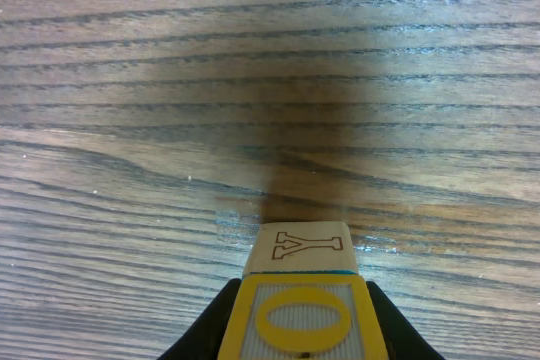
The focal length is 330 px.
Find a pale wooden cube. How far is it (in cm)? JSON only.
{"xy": [297, 246], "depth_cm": 9.4}
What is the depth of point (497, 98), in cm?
9.7
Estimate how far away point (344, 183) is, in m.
0.107
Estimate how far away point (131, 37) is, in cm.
9.7
